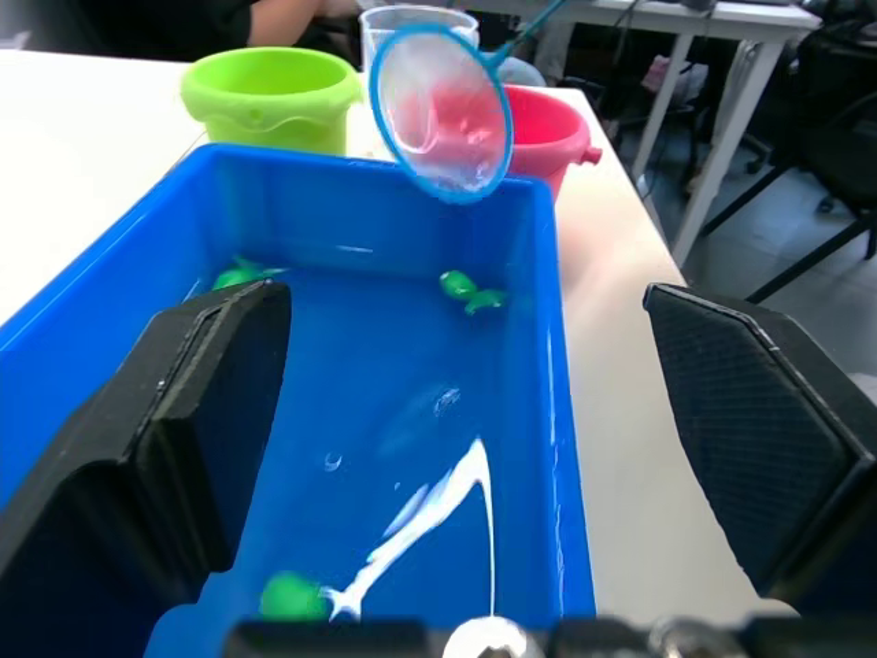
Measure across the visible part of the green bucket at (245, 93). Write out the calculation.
Physical size ≈ 10.0 cm
Edges: (183, 86), (349, 105)
Size in the image = √((349 - 183)² + (105 - 86)²) = 167 px
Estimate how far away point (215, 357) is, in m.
0.064
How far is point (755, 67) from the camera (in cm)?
107.1
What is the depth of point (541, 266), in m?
0.222
